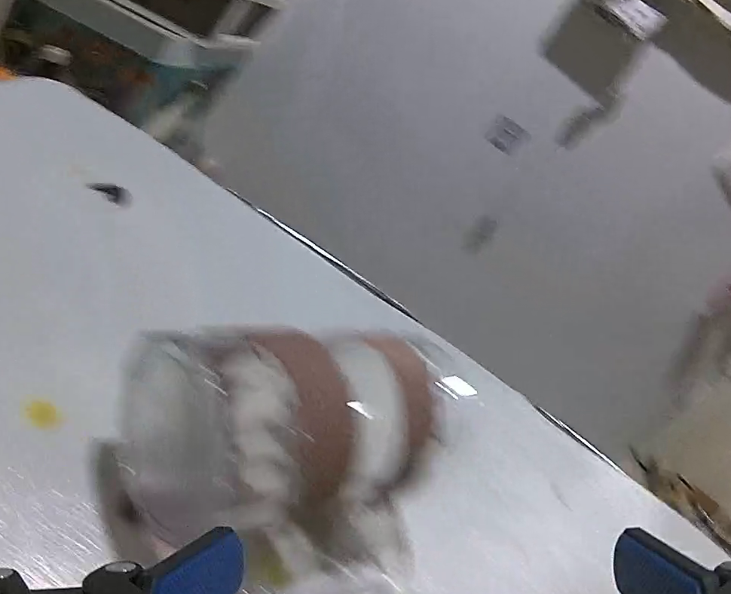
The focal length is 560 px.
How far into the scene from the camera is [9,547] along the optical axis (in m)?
0.145

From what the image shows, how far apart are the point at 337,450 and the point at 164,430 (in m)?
0.059

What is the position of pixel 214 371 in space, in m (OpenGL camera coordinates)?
(-0.048, -0.022, -0.174)

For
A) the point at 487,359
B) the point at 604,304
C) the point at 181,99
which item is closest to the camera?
the point at 181,99

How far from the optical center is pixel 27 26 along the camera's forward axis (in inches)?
26.37

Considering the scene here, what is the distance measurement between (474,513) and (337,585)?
115 millimetres

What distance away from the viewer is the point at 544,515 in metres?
0.335

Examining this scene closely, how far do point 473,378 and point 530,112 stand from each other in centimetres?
64.0

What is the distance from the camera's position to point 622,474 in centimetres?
45.9

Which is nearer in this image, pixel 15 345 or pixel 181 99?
pixel 15 345

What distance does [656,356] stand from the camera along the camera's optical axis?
40.20 inches

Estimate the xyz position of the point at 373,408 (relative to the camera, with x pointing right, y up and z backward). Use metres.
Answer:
(0.003, -0.039, -0.198)

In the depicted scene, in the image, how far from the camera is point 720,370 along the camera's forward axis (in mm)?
1004

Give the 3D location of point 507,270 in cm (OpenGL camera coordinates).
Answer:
(25.7, 5.3, -101.6)

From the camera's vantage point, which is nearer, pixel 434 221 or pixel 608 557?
pixel 608 557

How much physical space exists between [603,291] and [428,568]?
34.24 inches

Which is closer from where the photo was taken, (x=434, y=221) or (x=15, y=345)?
(x=15, y=345)

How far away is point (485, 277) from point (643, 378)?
0.392 metres

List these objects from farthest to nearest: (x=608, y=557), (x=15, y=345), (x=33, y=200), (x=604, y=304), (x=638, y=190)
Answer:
1. (x=604, y=304)
2. (x=638, y=190)
3. (x=608, y=557)
4. (x=33, y=200)
5. (x=15, y=345)

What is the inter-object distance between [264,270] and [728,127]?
0.887 m

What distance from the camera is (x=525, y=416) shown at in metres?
0.433

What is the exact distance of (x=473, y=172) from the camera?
37.87 inches

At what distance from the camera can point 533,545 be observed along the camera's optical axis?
0.997 ft
